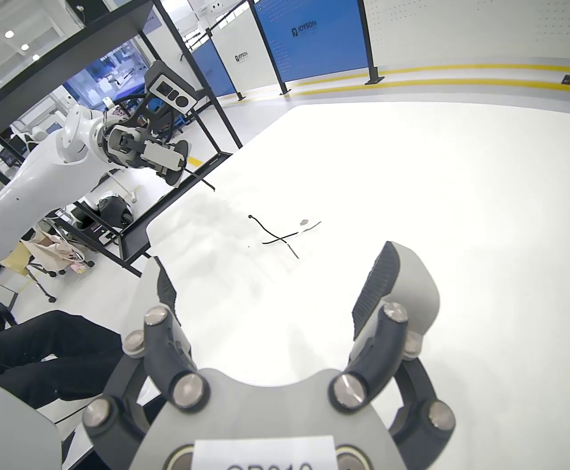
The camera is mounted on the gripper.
Question: Has the point at (x=201, y=217) got more than 99 cm of space between it and the camera? (yes/no)
Answer: no

Question: Does the point at (x=364, y=26) lie beyond 300 cm of the camera? (yes/no)
Answer: no

Question: The point at (x=249, y=90) is how far from the camera in centimeters?
Answer: 225.2 cm

